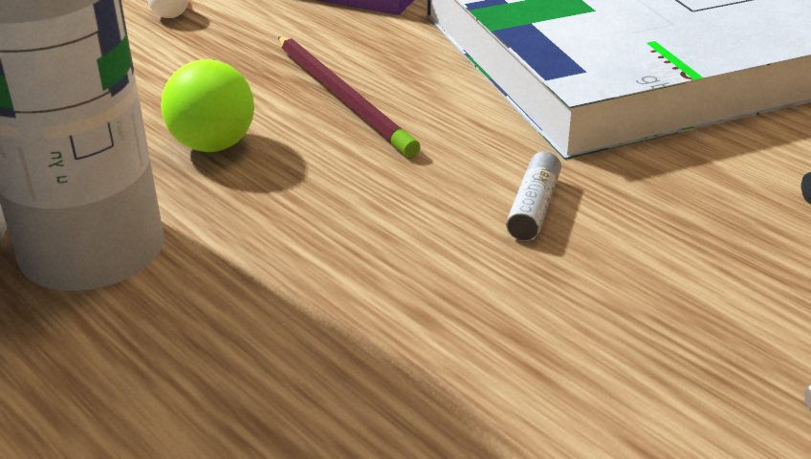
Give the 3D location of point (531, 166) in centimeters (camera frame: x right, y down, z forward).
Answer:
(5.5, -2.8, 46.2)

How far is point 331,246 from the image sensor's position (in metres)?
0.438

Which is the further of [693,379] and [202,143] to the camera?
[202,143]

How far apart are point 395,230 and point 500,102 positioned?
12.1 cm

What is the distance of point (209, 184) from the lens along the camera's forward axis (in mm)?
476

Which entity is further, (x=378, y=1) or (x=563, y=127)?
(x=378, y=1)

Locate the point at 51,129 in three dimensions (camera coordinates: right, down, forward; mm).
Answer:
(-126, -36, 373)

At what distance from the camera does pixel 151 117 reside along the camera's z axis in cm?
52.5

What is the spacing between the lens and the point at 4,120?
37.2 cm

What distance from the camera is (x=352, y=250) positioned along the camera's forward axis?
436 mm

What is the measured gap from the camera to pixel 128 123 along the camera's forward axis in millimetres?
394

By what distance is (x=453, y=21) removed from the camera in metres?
0.584

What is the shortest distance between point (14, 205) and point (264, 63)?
20.4 centimetres

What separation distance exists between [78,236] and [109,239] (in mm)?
12

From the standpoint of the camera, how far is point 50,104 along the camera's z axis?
367 millimetres

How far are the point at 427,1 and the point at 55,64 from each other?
0.293 m

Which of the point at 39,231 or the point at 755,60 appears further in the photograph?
the point at 755,60
